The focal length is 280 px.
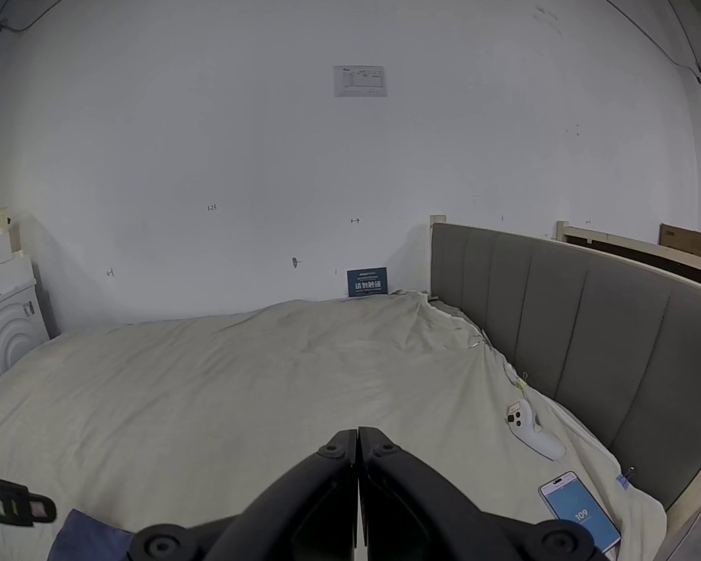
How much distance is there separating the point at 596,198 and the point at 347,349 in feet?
5.918

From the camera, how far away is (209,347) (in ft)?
2.667

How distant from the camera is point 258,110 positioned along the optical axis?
102.2cm

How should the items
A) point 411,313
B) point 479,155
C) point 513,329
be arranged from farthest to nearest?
point 479,155
point 411,313
point 513,329

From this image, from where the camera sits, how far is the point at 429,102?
3.550 ft

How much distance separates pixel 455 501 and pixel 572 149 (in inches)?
74.39

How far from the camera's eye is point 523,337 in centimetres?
53.8

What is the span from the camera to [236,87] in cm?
98.0

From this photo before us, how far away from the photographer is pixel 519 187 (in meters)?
1.217

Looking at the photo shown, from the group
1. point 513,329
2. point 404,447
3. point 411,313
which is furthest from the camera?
point 411,313

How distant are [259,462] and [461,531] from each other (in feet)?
1.507

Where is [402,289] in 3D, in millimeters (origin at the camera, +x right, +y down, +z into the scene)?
(241, 38, 1273)

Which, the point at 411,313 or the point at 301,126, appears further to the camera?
the point at 301,126

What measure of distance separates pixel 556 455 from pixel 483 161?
125.3 cm

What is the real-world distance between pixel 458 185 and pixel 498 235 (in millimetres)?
635

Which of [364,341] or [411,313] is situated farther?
[411,313]

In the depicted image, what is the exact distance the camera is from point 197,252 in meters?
1.132

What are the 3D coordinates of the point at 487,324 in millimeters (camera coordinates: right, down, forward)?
(374, 114, 699)

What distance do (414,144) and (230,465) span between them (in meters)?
1.274

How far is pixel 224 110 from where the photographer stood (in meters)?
1.000

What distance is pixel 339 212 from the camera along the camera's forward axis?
1.169 metres

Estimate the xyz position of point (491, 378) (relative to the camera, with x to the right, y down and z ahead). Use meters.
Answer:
(0.298, 0.203, 0.517)

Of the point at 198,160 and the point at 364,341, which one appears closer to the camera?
the point at 364,341
